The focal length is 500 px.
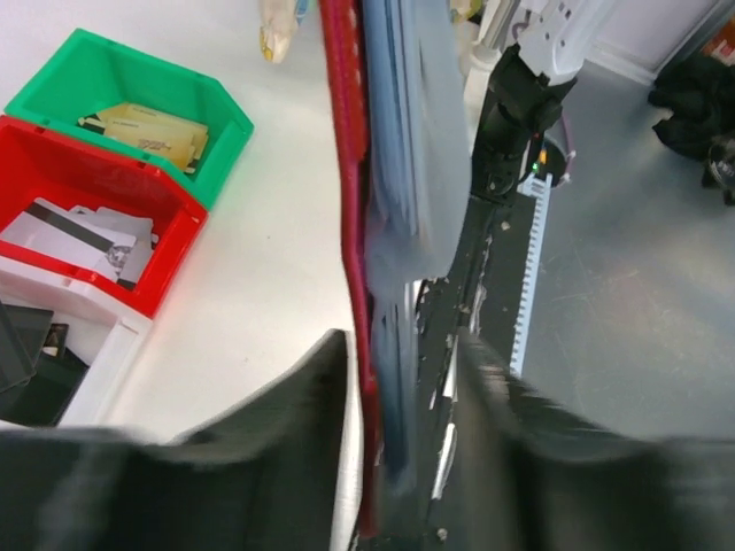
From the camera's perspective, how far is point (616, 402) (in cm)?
53.2

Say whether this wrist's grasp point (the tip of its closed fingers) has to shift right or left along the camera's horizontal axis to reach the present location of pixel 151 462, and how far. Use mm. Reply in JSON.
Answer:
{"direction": "left", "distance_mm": 28}

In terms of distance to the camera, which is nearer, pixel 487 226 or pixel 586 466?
pixel 586 466

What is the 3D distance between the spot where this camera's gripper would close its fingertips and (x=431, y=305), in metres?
0.396

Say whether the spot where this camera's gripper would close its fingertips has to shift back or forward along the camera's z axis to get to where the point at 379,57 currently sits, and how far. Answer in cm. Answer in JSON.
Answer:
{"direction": "back", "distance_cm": 6.7}

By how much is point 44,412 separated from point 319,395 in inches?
16.49

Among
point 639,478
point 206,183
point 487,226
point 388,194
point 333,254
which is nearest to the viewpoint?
point 639,478

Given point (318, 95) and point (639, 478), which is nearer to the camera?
point (639, 478)

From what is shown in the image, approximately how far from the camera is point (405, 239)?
89mm

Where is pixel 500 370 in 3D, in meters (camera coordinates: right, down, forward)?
(0.029, 0.021, 0.106)

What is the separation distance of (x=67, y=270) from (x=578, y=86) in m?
0.716

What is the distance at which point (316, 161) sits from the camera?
0.589m

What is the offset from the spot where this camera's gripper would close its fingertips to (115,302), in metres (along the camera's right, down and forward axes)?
(-0.216, 0.003, 0.275)

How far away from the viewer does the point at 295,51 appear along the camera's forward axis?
65.4 centimetres

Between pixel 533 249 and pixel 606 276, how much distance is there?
0.103 meters

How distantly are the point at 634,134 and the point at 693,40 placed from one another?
185 mm

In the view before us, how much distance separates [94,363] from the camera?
1.369 feet

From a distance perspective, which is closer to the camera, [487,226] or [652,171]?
[487,226]

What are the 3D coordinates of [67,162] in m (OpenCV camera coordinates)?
(-0.273, -0.103, 0.474)

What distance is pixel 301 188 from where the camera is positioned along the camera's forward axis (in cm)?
57.0

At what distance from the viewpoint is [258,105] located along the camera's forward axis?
0.606m

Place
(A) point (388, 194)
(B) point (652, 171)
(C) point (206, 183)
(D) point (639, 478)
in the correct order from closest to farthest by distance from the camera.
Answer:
(D) point (639, 478), (A) point (388, 194), (C) point (206, 183), (B) point (652, 171)

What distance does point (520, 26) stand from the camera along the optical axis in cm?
61.2

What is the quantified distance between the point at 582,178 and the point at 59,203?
621 millimetres

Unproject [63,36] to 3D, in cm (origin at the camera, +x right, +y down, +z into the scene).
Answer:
(-34.6, -27.4, 59.4)

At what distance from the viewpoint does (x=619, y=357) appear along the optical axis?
55.7 cm

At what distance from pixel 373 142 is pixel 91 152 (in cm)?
45.2
